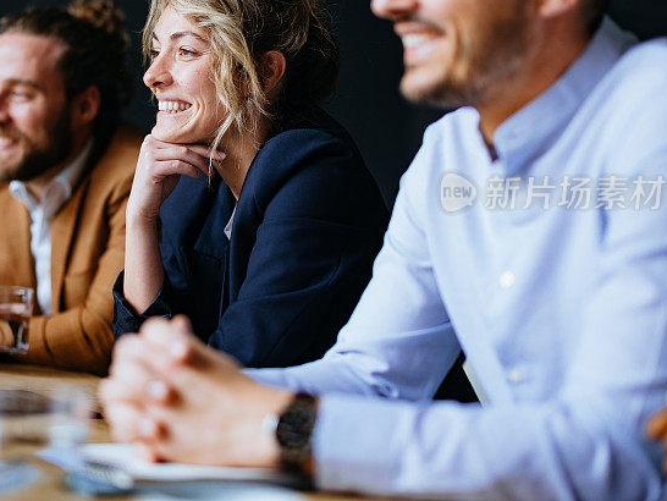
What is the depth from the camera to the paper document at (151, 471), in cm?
94.4
